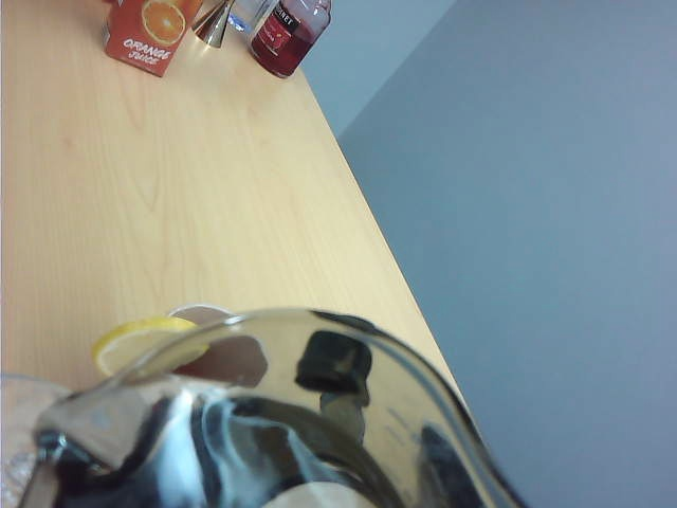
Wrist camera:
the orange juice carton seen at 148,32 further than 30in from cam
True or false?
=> False.
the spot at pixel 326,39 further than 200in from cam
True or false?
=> False.
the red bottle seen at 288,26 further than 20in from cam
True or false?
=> True.
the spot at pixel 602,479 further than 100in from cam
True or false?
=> False.
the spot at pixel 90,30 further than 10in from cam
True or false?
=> True.
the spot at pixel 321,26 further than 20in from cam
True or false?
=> True.
